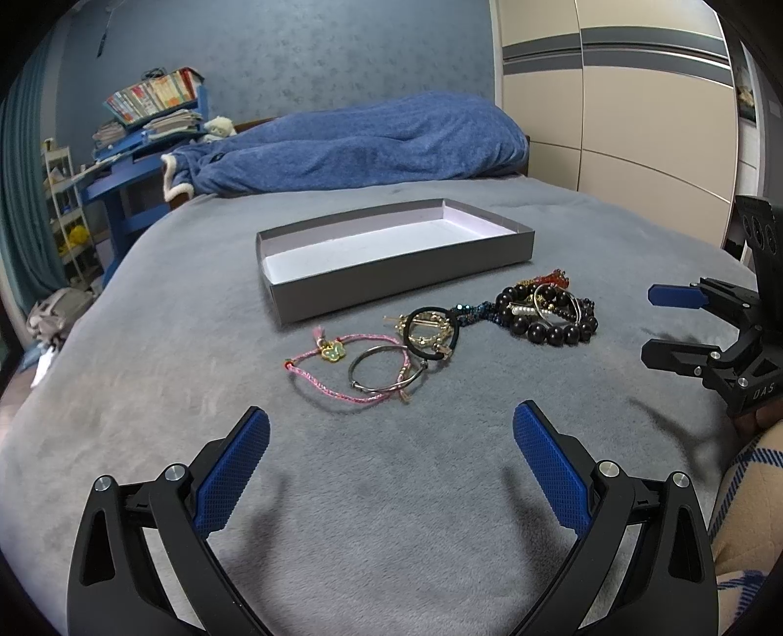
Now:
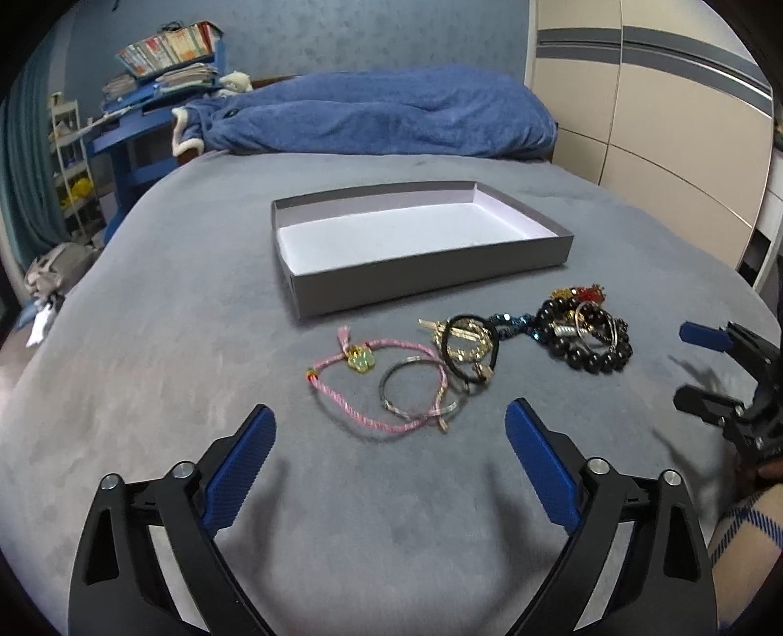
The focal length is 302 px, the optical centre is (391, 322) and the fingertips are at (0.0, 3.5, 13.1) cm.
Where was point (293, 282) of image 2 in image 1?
[273, 292]
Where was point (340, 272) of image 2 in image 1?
[315, 279]
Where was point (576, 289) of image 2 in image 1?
[539, 278]
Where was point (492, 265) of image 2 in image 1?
[456, 266]
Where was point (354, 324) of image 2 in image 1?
[328, 325]
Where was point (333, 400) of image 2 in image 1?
[308, 385]
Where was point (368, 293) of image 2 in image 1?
[341, 299]
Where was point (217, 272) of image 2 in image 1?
[210, 298]
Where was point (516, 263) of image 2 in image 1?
[479, 262]
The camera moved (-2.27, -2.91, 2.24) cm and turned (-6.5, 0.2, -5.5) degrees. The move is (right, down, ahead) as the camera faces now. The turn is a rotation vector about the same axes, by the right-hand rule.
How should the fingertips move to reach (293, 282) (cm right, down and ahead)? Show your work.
In image 1: (273, 292)
Lens distortion: small
Without the rotation = (273, 292) rotated by (6.5, -0.2, 5.5) degrees = (275, 245)
Parallax in y = 245 - 282 = -37 px
Pixels from centre = 245 - 322 = -77 px
Depth = (focal length * move down - pixels from centre * move ahead) / parallax = (302 * (-2.91) - (-77) * 2.24) / (-37) = (-878.82 - (-172.48)) / (-37) = -706.34 / (-37) = 19.1 cm
Right of the camera ~ -6.5 cm
Down from the camera ~ -2.7 cm
Offset = (right, down, depth) - fingertips = (-6.5, -2.7, 19.1) - (0.0, 3.5, 13.1) = (-6.5, -6.2, 6.0) cm
Between the fingers? no
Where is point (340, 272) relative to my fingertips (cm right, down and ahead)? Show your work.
In image 1: (315, 279)
Lens distortion: small
Without the rotation = (315, 279) rotated by (6.5, -0.2, 5.5) degrees = (318, 236)
Parallax in y = 236 - 272 = -36 px
Pixels from centre = 236 - 322 = -86 px
Depth = (focal length * move down - pixels from centre * move ahead) / parallax = (302 * (-2.91) - (-86) * 2.24) / (-36) = (-878.82 - (-192.64)) / (-36) = -686.18 / (-36) = 19.1 cm
Right of the camera = (x - centre x) * depth / focal length = (340 - 391) * 19.1 / 302 = -3.2 cm
Down from the camera = (y - centre y) * depth / focal length = (272 - 322) * 19.1 / 302 = -3.2 cm
Offset = (right, down, depth) - fingertips = (-3.2, -3.2, 19.1) - (0.0, 3.5, 13.1) = (-3.2, -6.7, 6.0) cm
Between the fingers? no
